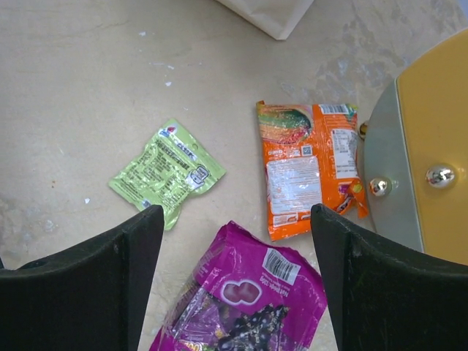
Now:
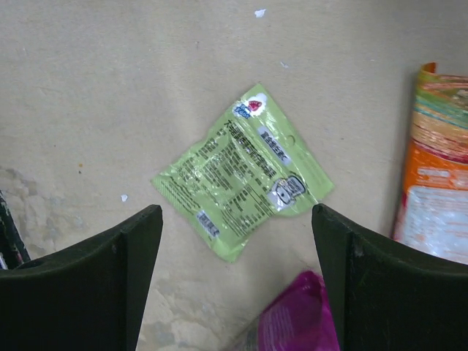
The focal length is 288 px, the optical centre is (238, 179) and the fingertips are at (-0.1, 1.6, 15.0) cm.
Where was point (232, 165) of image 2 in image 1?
[162, 165]
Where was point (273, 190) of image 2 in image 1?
[188, 176]
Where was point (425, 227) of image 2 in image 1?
[279, 182]
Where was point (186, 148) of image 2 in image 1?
[130, 160]
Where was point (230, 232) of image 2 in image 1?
[165, 209]
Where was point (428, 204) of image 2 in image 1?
[277, 170]
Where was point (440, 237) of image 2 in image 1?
[288, 187]
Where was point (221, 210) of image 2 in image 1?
[158, 194]
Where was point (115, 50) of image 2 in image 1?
[81, 108]
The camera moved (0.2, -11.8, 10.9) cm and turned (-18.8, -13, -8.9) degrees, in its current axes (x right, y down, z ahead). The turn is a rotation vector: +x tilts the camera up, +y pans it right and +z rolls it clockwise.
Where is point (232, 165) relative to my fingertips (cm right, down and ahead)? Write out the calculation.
Same point in image 1: (162, 165)
Lens distortion: small
Corrected for the turn = (162, 165) rotated by (18.8, 13, 8.9) degrees = (237, 60)
Disparity in y = 60 − 165 = -105 px
Pixels from centre = 60 − 179 = -119 px
Depth = (focal length × move down − pixels from centre × move ahead) / disparity = (288 × (-11.8) − (-119) × 10.9) / (-105) = (-3398.4 − (-1297.1)) / (-105) = -2101.3 / (-105) = 20.0 cm
Right of the camera = (x − centre x) × depth / focal length = (232 − 238) × 20.0 / 288 = -0.4 cm
Down from the camera = (y − centre y) × depth / focal length = (165 − 179) × 20.0 / 288 = -1.0 cm
Offset = (right, down, depth) − fingertips = (-0.4, -1.0, 20.0) − (-0.1, 1.6, 15.0) = (-0.3, -2.6, 5.0) cm
Would the fingertips close on that exact spot? no
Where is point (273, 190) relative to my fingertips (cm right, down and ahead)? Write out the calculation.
Same point in image 1: (188, 176)
Lens distortion: small
Corrected for the turn = (188, 176) rotated by (18.8, 13, 8.9) degrees = (262, 75)
Disparity in y = 75 − 190 = -115 px
Pixels from centre = 75 − 179 = -104 px
Depth = (focal length × move down − pixels from centre × move ahead) / disparity = (288 × (-11.8) − (-104) × 10.9) / (-115) = (-3398.4 − (-1133.6)) / (-115) = -2264.8 / (-115) = 19.7 cm
Right of the camera = (x − centre x) × depth / focal length = (273 − 238) × 19.7 / 288 = 2.4 cm
Down from the camera = (y − centre y) × depth / focal length = (190 − 179) × 19.7 / 288 = 0.8 cm
Offset = (right, down, depth) − fingertips = (2.4, 0.8, 19.7) − (-0.1, 1.6, 15.0) = (2.5, -0.8, 4.7) cm
Would the fingertips close on that exact spot? no
